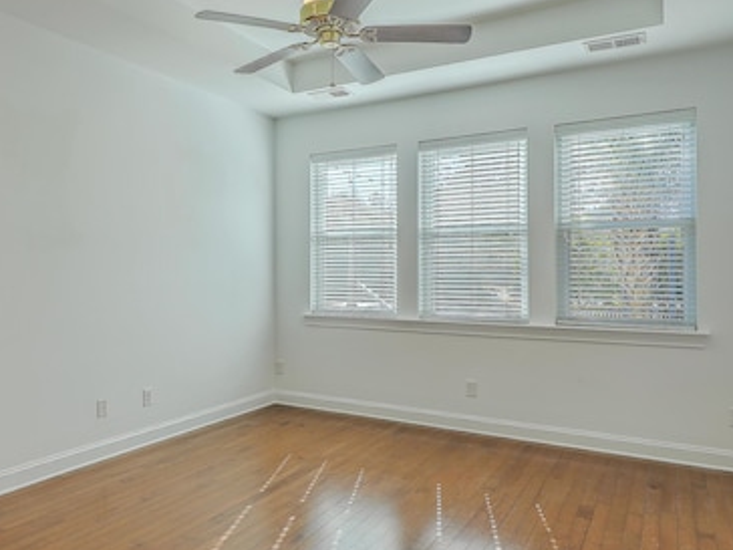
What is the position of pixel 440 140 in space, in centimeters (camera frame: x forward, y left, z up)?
(531, -58, 112)

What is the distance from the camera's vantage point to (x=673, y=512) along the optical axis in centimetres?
361

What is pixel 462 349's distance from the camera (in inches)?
205

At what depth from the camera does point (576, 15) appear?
13.7ft

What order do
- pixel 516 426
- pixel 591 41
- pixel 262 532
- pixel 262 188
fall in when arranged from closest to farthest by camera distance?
pixel 262 532 < pixel 591 41 < pixel 516 426 < pixel 262 188

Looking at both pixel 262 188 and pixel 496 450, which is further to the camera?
pixel 262 188

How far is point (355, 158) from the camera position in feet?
18.8

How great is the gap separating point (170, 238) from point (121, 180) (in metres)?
0.65

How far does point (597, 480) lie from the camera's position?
410 centimetres

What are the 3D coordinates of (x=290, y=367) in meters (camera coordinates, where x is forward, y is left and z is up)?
(5.99, 0.75, -0.90)

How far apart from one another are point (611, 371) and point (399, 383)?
1648 mm

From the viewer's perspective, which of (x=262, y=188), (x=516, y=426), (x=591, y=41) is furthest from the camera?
(x=262, y=188)

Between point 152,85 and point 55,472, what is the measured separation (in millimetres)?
2840

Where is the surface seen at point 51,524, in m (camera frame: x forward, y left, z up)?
(3.05, 1.64, -1.30)

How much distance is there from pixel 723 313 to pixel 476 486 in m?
2.01

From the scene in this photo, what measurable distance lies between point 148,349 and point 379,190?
2438 mm

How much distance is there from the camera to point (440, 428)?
5.26m

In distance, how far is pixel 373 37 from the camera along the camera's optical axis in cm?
293

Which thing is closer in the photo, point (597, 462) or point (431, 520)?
point (431, 520)

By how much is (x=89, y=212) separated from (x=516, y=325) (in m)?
3.27

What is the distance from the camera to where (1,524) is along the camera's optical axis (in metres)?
3.02

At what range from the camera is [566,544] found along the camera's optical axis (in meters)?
3.12

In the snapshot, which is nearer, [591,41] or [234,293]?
[591,41]
